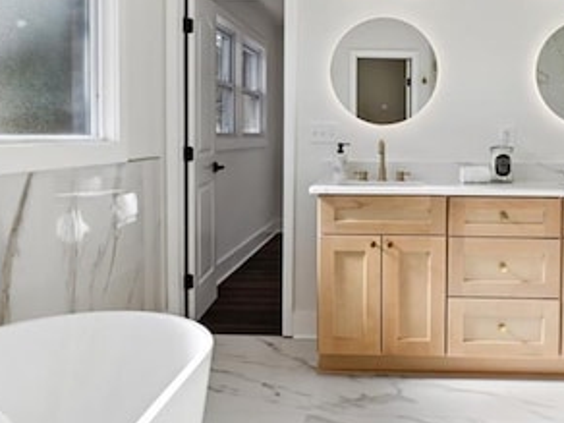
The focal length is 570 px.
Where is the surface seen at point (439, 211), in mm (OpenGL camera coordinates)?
(743, 1, -2591)

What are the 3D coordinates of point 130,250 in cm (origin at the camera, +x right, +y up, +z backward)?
(-72, -17, -301)

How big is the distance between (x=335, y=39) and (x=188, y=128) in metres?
0.99

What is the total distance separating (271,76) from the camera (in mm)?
5661

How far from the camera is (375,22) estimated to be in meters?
3.03

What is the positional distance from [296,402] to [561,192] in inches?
59.2

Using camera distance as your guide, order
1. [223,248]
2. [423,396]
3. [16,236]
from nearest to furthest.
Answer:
[16,236] < [423,396] < [223,248]

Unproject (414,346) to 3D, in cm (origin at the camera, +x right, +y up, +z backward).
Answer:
(63, -62, -267)

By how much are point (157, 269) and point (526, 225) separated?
201 centimetres

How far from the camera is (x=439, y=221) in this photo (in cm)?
259

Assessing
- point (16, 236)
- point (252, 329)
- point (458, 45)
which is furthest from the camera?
point (252, 329)

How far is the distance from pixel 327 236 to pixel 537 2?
172 centimetres

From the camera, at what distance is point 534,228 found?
2.51 metres

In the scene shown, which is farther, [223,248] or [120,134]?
[223,248]

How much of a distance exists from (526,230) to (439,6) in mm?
1322

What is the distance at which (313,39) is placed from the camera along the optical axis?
122 inches

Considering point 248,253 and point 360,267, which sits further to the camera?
point 248,253

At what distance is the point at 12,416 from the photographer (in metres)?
1.80

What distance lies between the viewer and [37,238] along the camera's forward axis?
224cm

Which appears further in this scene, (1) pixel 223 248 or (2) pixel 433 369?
(1) pixel 223 248

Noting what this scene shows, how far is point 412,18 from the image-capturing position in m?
2.99

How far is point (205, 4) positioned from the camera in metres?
3.43

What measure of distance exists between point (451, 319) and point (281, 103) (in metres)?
3.89
